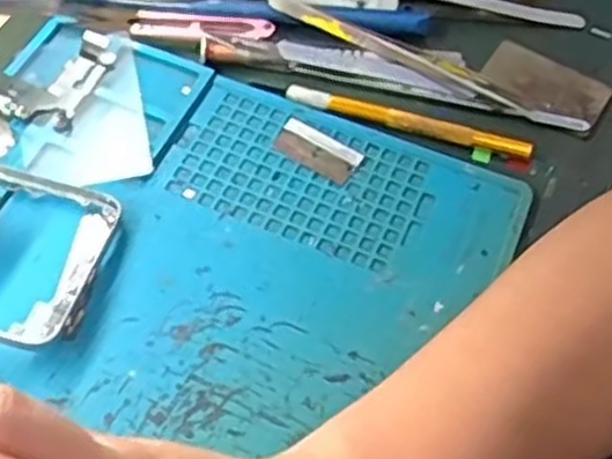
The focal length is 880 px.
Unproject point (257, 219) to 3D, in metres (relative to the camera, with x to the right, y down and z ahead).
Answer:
(-0.021, -0.005, 0.382)

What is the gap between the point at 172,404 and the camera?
0.338 m

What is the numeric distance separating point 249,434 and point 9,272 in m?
0.122

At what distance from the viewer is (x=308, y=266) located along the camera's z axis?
1.213ft

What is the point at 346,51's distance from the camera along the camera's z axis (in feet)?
1.398

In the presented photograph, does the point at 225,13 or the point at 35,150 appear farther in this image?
the point at 225,13

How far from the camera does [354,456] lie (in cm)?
26.5

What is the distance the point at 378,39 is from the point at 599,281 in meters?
0.175

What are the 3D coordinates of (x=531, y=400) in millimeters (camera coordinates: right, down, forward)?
(71, 54, 280)

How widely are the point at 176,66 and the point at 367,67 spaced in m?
0.092

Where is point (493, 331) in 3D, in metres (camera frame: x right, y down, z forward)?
(0.063, 0.034, 0.297)

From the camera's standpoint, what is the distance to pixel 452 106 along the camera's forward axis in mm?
416

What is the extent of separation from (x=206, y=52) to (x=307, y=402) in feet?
0.593

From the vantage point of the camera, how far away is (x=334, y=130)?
40.7cm

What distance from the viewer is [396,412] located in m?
0.279

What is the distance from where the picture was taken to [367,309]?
0.358 meters

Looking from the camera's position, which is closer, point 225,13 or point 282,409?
point 282,409

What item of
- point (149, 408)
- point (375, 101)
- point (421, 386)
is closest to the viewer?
point (421, 386)

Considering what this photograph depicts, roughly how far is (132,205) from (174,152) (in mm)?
34

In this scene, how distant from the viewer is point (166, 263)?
369mm

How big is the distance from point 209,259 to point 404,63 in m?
0.138

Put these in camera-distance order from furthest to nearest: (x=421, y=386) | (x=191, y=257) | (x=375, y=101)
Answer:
1. (x=375, y=101)
2. (x=191, y=257)
3. (x=421, y=386)

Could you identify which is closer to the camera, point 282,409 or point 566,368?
point 566,368
